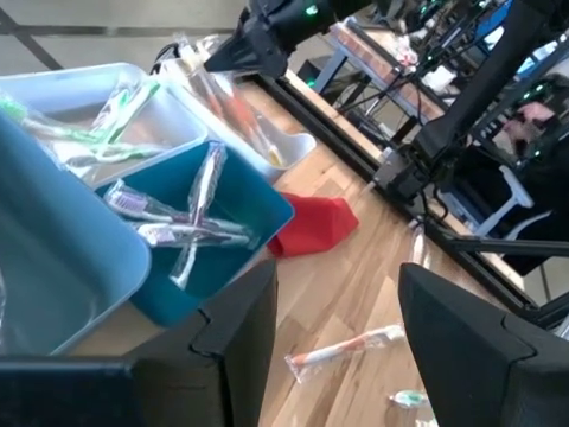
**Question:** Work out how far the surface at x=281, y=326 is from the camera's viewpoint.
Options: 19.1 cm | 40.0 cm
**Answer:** 40.0 cm

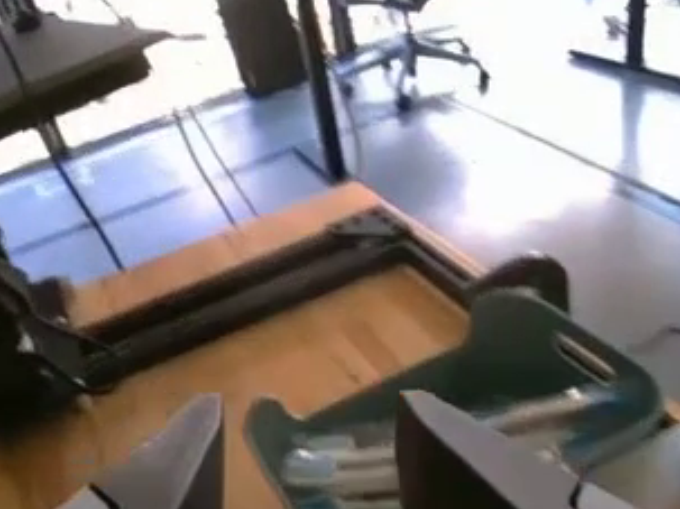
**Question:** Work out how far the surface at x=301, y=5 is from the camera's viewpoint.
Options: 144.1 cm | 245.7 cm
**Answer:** 245.7 cm

